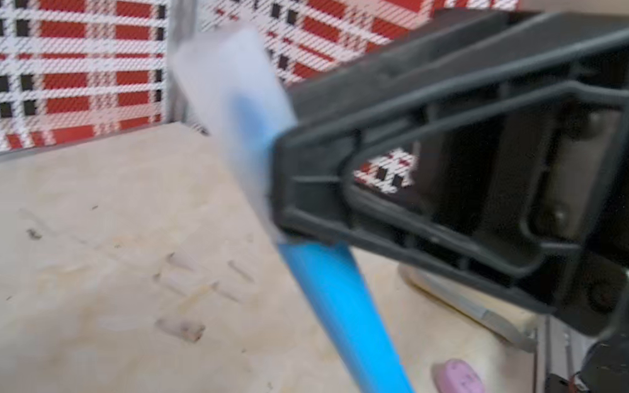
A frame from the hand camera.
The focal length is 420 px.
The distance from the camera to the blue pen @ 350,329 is 4.1 inches.
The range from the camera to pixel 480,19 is 4.2 inches.
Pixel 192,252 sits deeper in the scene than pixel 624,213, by 16.5 inches.
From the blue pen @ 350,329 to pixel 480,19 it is 3.1 inches.
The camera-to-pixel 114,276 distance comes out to 17.8 inches.
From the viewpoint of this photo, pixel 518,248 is 4.0 inches away.
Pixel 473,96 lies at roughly 3.4 inches from the camera.
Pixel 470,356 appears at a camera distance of 18.6 inches.
